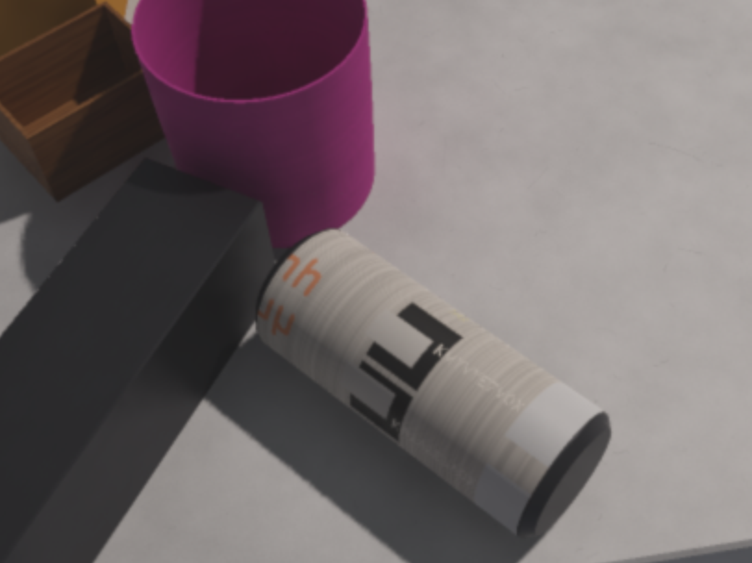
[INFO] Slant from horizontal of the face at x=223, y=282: 90 deg
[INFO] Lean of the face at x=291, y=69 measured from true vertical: 2 deg
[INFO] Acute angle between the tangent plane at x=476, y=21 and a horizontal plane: 0 deg
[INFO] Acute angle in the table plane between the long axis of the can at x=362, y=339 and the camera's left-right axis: 42 deg
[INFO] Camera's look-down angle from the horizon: 55 deg
